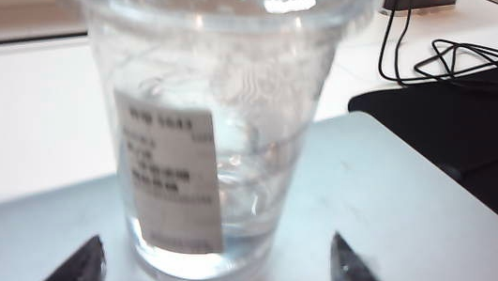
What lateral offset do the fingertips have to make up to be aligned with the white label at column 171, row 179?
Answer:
Left by 0.019 m.
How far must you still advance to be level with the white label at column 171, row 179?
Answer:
0.039 m.
